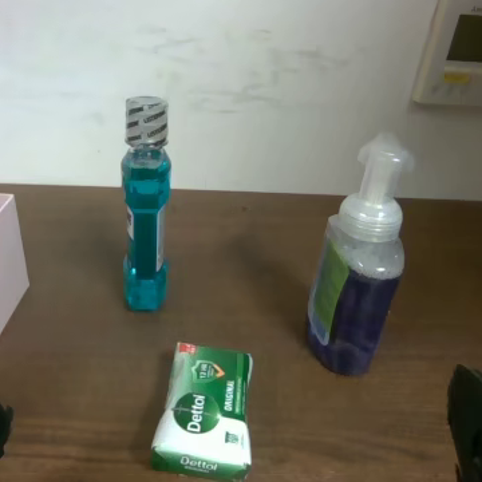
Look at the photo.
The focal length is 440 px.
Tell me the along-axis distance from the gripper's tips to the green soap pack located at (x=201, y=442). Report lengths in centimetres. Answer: 10.2 cm
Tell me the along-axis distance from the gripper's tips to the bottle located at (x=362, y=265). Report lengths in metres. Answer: 0.189 m
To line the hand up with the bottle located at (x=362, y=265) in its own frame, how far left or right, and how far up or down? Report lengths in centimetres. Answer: right: 10.5 cm, down: 6.7 cm
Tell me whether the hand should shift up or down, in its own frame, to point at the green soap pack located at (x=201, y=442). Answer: down
